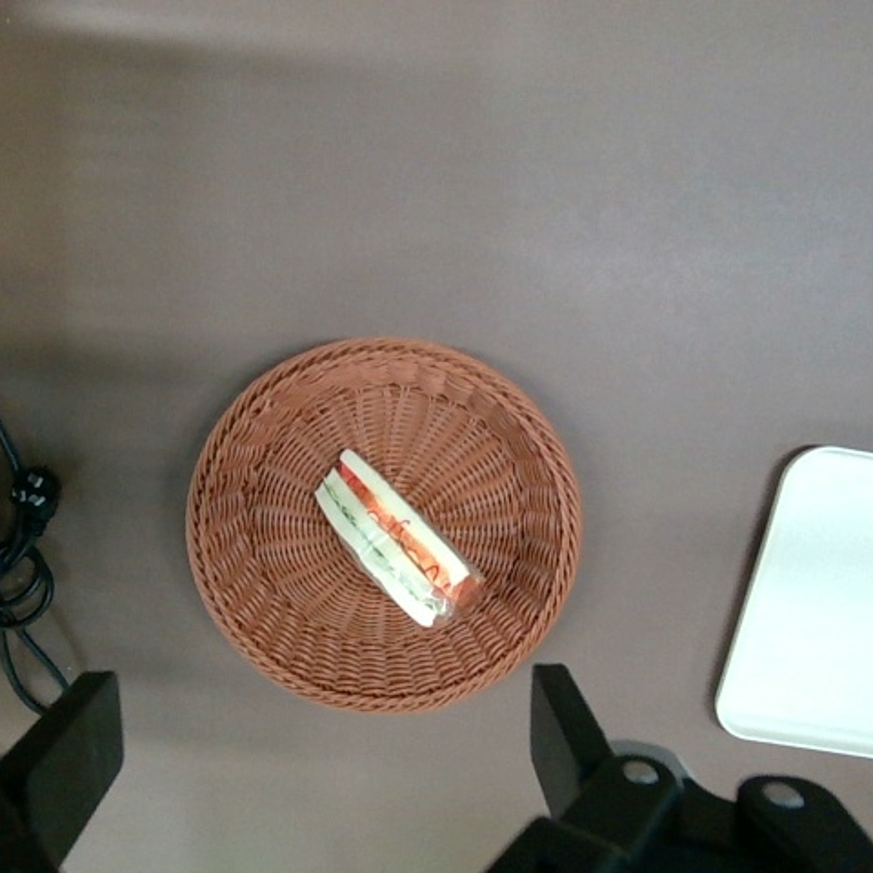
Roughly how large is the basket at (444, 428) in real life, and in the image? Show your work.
True size ≈ 29.3 cm
Edges: (188, 524), (581, 524)
Size in the image = 581 - 188 = 393 px
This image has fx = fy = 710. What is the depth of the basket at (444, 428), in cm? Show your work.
Distance = focal length · true size / size in the image = 710 · 29.3 / 393 = 52.9 cm
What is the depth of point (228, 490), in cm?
54.0
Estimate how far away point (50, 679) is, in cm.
61.6
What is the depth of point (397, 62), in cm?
51.1
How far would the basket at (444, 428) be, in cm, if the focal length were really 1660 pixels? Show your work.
Distance = focal length · true size / size in the image = 1660 · 29.3 / 393 = 123.8 cm
